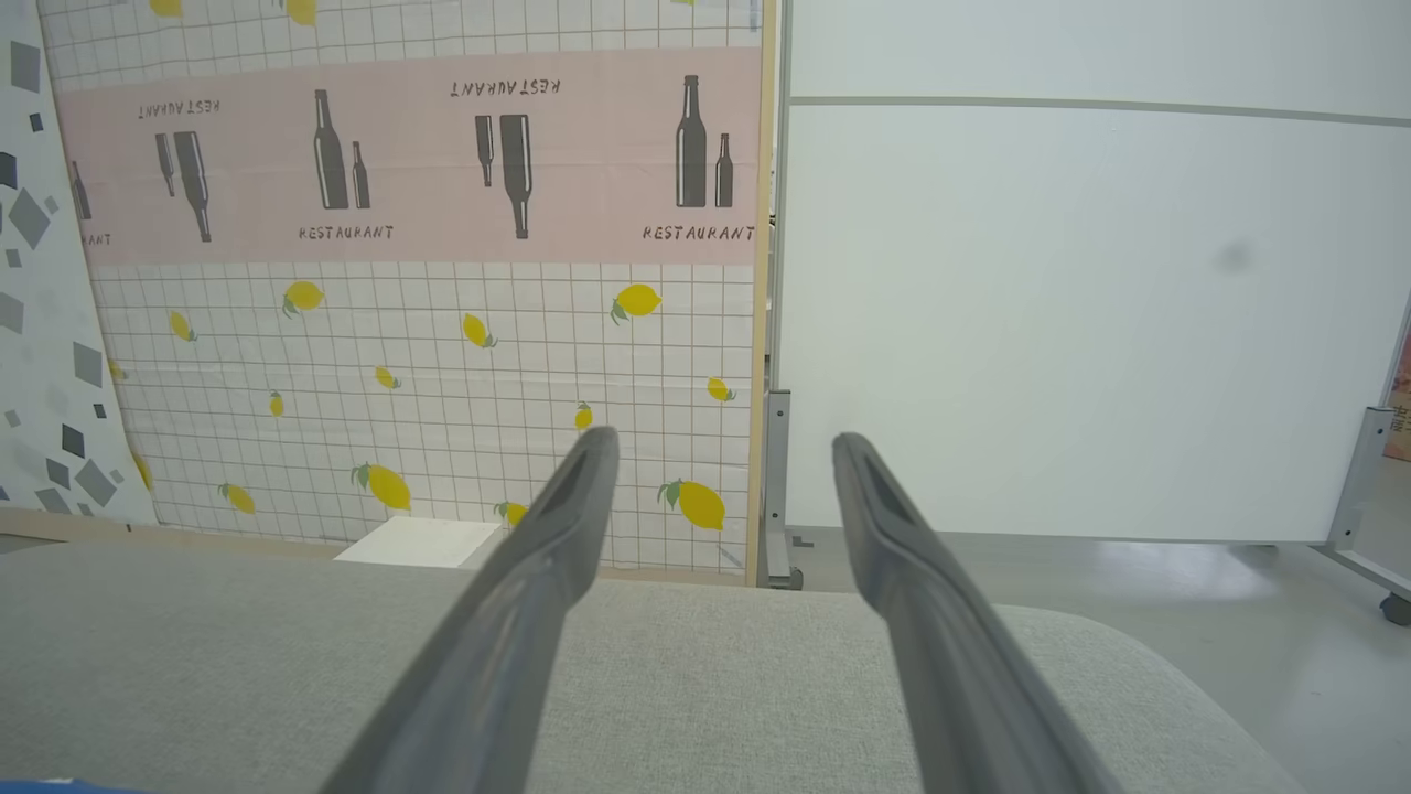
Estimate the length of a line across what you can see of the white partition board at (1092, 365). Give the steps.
Physical size ≈ 80.2 cm
Endpoints: (1086, 535), (1103, 110)
Size in pixels = sqrt((1103 - 1086)^2 + (535 - 110)^2) = 425 px
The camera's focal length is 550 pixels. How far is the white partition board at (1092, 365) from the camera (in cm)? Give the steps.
Depth = focal length * physical size / size in pixels = 550 * 80.2 / 425 = 103.8 cm
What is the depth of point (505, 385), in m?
0.937
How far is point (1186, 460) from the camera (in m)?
1.050
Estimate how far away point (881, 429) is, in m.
1.083
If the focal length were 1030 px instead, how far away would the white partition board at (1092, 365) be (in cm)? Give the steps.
Depth = focal length * physical size / size in pixels = 1030 * 80.2 / 425 = 194.4 cm
